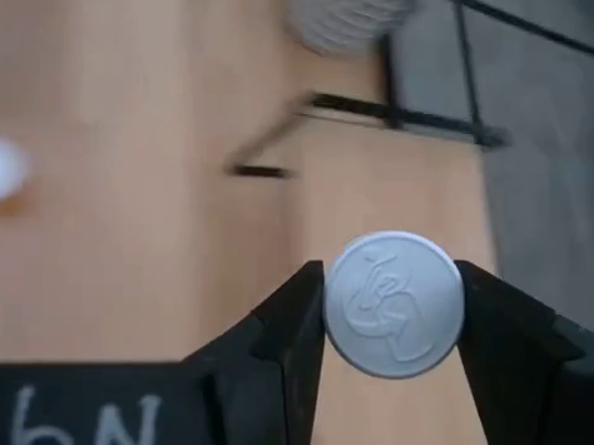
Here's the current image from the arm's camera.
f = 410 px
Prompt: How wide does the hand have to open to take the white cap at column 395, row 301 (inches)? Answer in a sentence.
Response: The white cap at column 395, row 301 is approximately 1.2in in width.

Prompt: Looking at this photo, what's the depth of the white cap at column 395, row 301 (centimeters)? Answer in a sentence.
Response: The depth of the white cap at column 395, row 301 is 9.1cm.

